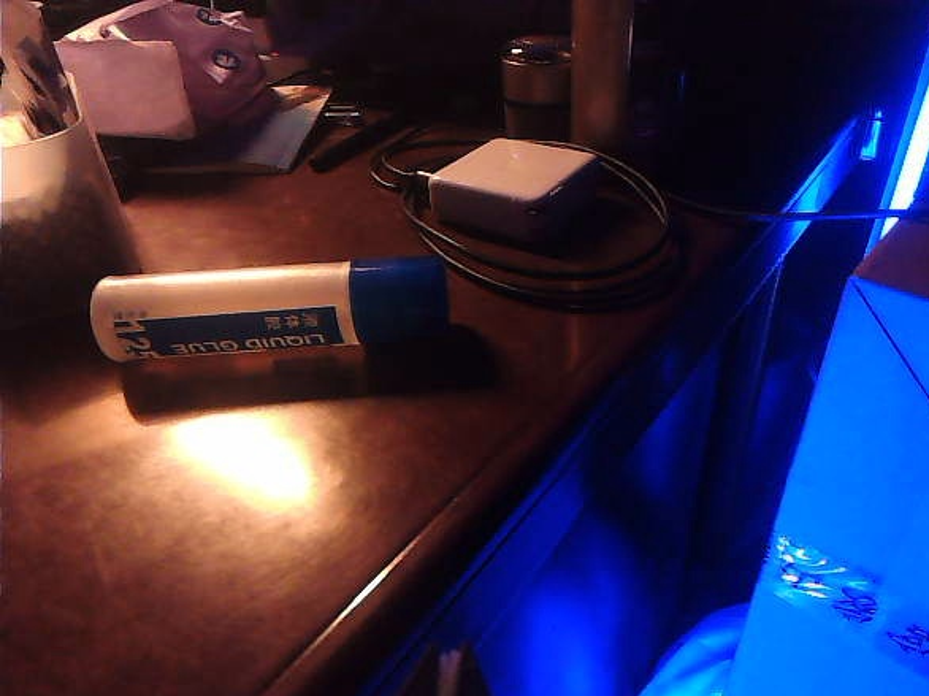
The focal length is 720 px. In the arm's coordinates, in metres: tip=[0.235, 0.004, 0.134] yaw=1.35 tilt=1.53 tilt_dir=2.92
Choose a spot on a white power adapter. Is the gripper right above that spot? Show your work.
White power adapter: pixel (516, 186)
Spot straight below the gripper: below the picture
Error right in the picture ≈ 0.000 m
Error up in the picture ≈ 0.341 m
Picture right, in the arm's axes = (cos(yaw), sin(yaw)) = (cos(1.35), sin(1.35)) = (0.219, 0.976)
Picture up, in the arm's axes = (-sin(yaw), cos(yaw)) = (-0.976, 0.219)
Move = error right × picture right + error up × picture up = 0.000 × (0.219, 0.976) + 0.341 × (-0.976, 0.219) = (-0.333, 0.075) m
New position = tip + move = (0.235, 0.004) + (-0.333, 0.075) = (-0.098, 0.079) m
Length of the move = √((-0.333)² + 0.075²) = 0.341 m
Lined up (within 0.02 m)? 0.341 ≥ 0.02, so no
